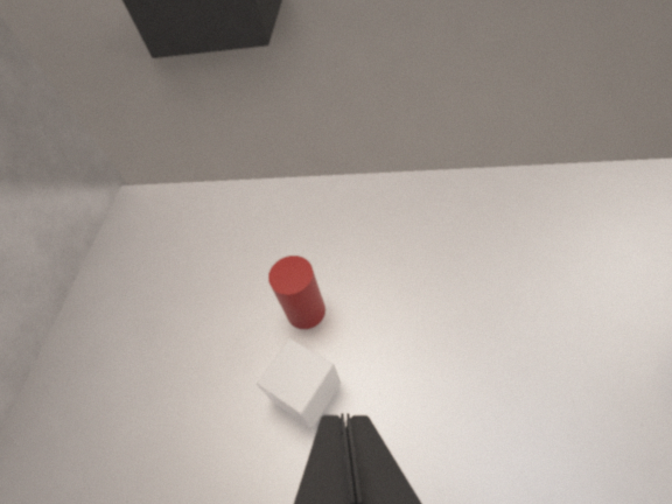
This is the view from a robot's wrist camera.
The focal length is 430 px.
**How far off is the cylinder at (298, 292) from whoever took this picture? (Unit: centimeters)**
36.9 centimeters

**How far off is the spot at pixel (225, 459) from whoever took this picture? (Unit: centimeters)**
36.7 centimeters

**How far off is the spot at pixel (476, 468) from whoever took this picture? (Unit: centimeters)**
33.8 centimeters

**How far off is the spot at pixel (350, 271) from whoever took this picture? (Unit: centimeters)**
45.8 centimeters

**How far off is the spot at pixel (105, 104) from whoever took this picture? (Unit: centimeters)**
191.1 centimeters

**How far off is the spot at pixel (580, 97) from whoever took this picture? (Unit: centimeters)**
149.4 centimeters

